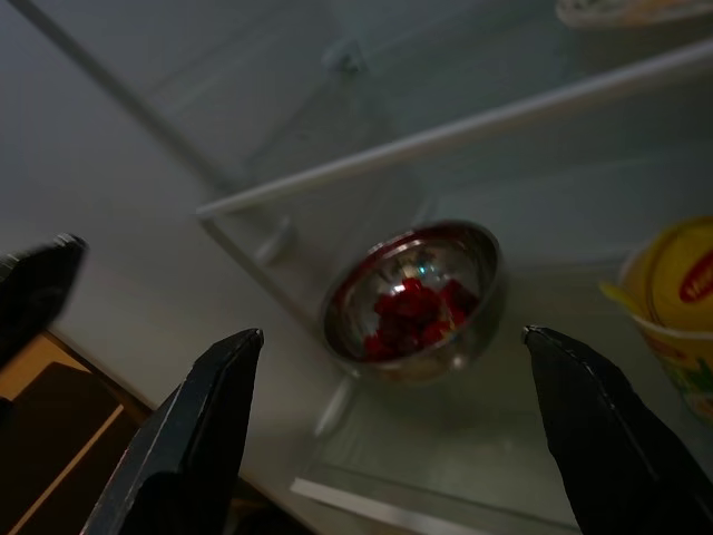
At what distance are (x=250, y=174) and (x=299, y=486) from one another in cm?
26.8

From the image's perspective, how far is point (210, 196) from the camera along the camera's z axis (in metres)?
0.352

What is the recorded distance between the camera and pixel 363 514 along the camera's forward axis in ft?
1.077

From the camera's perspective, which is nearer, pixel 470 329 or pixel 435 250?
pixel 470 329

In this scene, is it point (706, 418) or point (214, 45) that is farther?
point (214, 45)

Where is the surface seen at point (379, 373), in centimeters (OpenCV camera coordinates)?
(1.6, 8.4, 32.8)

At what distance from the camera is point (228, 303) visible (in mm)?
356

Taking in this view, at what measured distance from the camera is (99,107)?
0.300 metres

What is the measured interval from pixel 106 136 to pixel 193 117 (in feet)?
0.225

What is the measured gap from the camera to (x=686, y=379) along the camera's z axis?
219 millimetres

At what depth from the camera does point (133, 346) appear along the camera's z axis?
0.302m

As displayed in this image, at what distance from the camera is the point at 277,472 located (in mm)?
373

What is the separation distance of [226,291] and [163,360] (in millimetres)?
70

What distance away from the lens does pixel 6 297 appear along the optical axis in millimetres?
148

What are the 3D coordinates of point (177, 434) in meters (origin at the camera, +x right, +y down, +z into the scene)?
(-0.028, 0.027, 0.069)

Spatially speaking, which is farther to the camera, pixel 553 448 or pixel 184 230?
pixel 184 230

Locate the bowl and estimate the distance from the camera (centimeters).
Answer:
(411,301), 41.0 centimeters

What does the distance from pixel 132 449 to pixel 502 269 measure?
295mm
